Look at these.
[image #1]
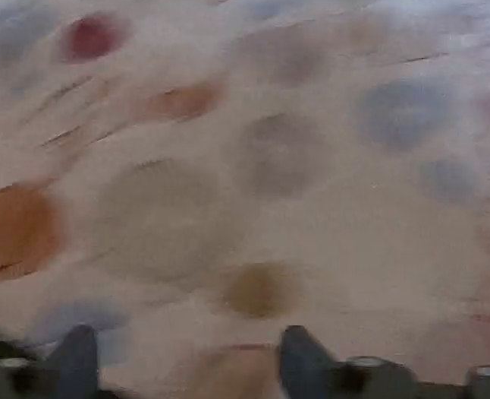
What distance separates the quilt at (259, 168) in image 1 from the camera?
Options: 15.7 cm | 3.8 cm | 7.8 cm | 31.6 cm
31.6 cm
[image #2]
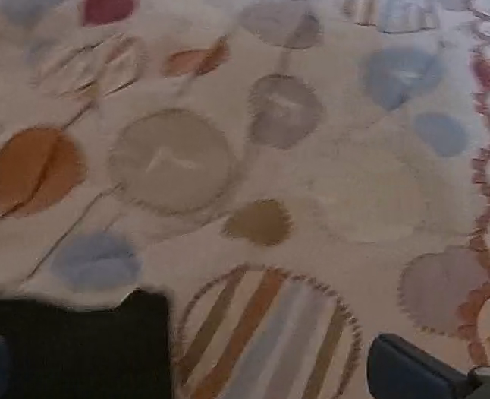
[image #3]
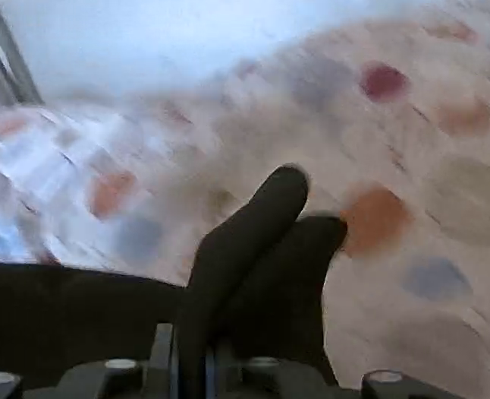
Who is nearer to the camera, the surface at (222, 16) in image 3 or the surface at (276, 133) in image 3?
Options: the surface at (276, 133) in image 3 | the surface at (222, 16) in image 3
the surface at (276, 133) in image 3
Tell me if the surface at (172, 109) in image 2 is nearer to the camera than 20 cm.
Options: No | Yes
No
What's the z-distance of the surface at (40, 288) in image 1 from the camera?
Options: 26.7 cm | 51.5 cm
26.7 cm
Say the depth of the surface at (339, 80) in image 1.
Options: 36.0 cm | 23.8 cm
36.0 cm
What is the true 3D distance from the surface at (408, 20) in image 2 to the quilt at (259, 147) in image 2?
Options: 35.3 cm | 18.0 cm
18.0 cm
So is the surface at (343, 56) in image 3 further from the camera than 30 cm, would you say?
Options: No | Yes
Yes
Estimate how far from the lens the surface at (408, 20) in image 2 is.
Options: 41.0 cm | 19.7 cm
41.0 cm
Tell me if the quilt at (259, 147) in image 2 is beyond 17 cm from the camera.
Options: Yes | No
Yes
